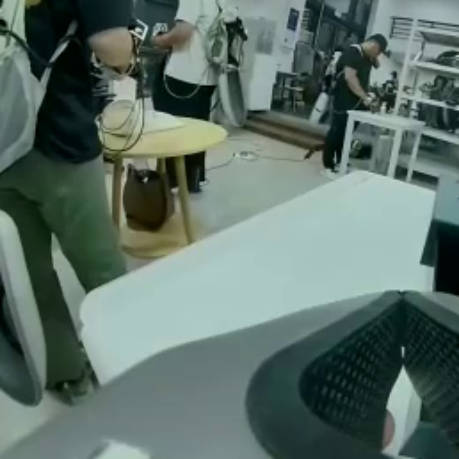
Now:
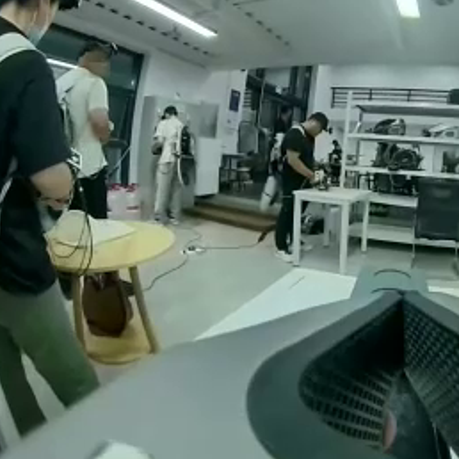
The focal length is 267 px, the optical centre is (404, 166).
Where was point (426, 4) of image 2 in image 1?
out of view
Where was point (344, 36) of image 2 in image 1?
out of view
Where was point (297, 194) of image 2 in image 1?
[351, 114]
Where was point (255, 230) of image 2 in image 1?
[303, 147]
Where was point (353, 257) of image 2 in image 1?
[398, 184]
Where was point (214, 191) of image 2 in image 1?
[266, 107]
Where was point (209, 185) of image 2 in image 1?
[261, 101]
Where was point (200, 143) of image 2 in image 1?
[255, 58]
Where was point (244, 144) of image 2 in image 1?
[299, 65]
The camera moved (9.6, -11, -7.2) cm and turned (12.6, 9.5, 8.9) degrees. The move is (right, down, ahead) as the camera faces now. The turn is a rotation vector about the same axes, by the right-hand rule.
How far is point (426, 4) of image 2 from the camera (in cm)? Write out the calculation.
Same point in image 1: out of view, so can't triangulate
Depth by eye ≈ 275.3 cm
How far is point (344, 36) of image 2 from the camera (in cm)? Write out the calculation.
Same point in image 1: out of view, so can't triangulate
Depth by eye ≈ 369.2 cm
